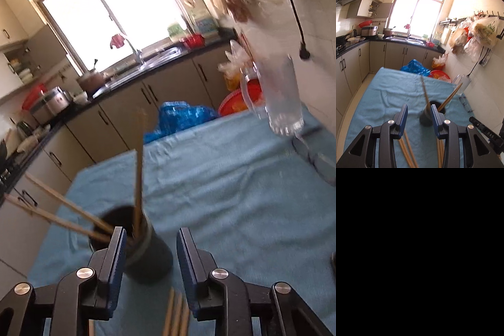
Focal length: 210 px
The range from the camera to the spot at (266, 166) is 0.4 m.
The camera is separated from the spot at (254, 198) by 0.3 m.
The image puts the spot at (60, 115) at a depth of 1.5 m.
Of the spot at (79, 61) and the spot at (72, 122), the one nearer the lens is the spot at (72, 122).
